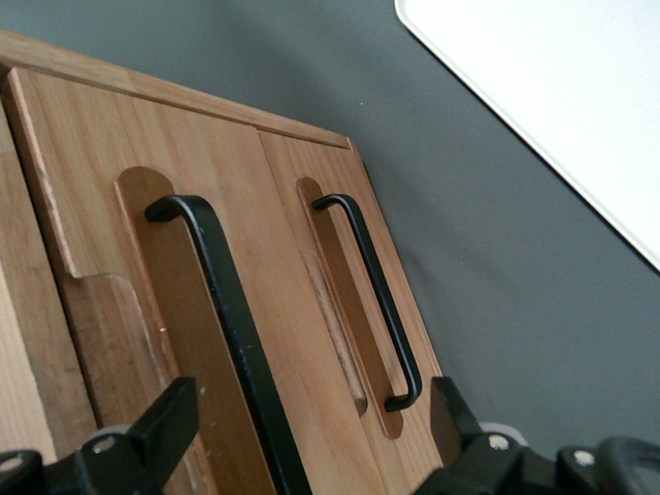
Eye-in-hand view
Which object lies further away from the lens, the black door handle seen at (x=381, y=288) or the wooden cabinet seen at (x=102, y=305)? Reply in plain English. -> That's the black door handle.
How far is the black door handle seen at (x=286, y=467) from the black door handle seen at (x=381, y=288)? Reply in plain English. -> ~6.3 in
